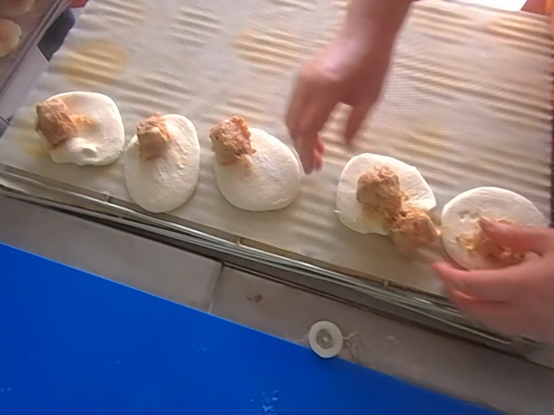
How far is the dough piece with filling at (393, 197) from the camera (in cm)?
38.9
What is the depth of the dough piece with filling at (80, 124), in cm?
43.5
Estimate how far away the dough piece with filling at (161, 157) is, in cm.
41.5
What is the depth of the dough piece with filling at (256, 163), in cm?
41.0
